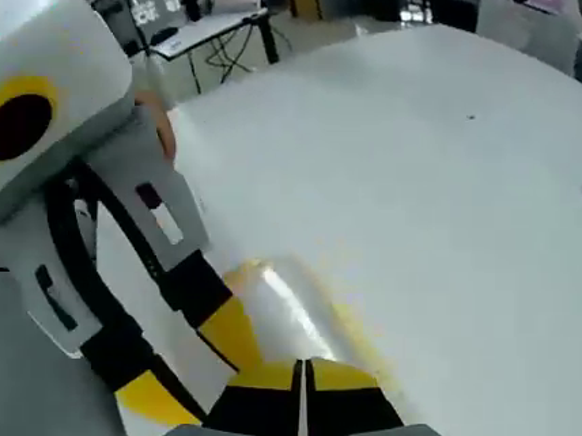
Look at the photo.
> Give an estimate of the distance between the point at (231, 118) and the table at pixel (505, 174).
Roughly 45.3 centimetres.
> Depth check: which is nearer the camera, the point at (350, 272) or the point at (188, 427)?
The point at (188, 427) is in front.
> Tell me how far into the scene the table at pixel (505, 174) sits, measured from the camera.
I'd estimate 28.7 centimetres.
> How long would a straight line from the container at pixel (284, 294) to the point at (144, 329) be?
It's about 15.4 centimetres.
